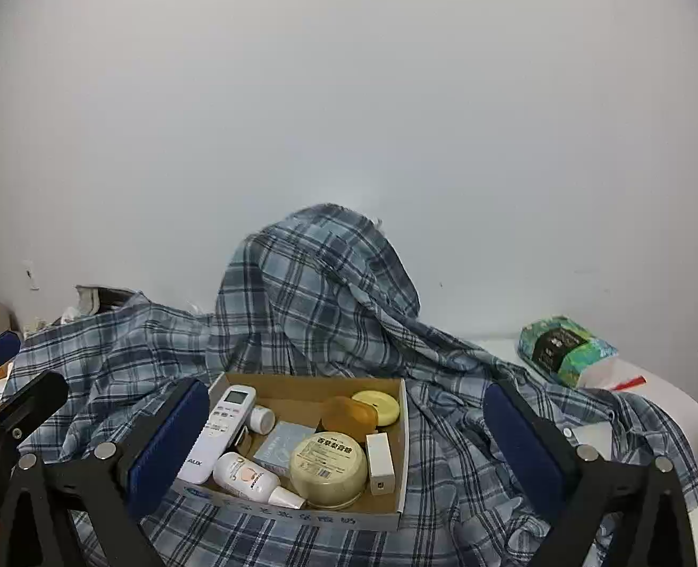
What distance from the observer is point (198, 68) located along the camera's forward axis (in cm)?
41.6

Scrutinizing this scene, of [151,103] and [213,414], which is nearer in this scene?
[213,414]

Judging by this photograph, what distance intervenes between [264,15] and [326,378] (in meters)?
0.55

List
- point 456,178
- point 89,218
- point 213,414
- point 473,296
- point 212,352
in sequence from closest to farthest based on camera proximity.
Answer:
point 213,414 < point 212,352 < point 456,178 < point 473,296 < point 89,218

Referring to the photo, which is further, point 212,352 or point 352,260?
point 212,352

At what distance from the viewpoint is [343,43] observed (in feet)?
1.26

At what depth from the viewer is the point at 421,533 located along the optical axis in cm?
22.1

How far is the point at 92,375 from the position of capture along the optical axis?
1.245 feet

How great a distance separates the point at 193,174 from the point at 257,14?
0.965 feet

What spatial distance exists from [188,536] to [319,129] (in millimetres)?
529

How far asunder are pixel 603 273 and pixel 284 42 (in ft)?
2.13

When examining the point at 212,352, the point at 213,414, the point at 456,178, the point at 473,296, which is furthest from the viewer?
the point at 473,296

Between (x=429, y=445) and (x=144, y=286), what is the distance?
0.60m

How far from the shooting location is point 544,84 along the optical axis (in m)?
0.36

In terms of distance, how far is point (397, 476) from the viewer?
0.891ft

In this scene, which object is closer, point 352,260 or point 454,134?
point 352,260

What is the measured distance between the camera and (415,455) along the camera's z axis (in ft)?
1.00

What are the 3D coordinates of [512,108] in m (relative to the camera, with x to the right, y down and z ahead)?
(0.239, -0.256, 0.386)

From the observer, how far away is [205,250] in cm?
53.2

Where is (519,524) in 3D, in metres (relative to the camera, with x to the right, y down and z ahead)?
(0.141, 0.196, 0.186)

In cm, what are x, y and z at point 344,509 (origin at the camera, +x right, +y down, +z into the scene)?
(-0.3, 20.9, 25.0)

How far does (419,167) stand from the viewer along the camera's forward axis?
44.2 cm

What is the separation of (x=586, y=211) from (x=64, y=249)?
1.11 m
